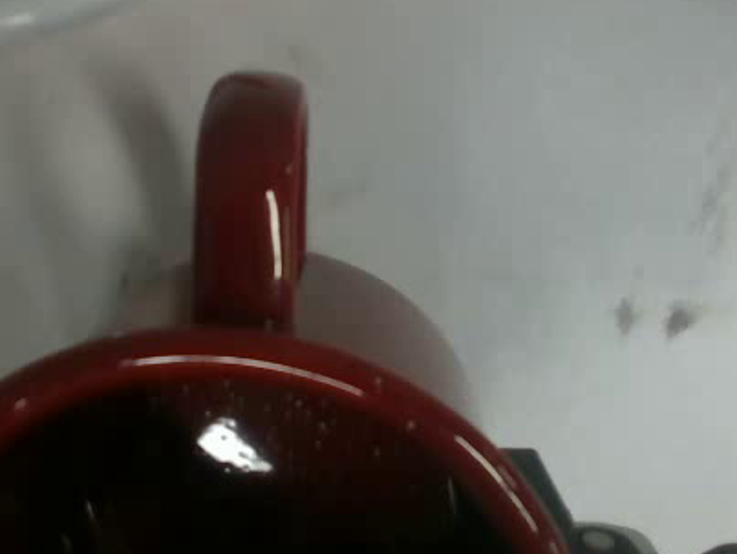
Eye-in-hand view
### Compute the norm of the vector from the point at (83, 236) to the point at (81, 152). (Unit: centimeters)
1.8 cm

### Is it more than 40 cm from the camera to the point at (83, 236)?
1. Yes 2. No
2

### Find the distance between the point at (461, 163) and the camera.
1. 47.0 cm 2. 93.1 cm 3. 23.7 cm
3

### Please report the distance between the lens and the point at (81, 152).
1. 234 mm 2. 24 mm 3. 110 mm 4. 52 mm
1

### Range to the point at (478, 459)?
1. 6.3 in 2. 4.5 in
2

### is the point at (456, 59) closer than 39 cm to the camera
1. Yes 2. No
1

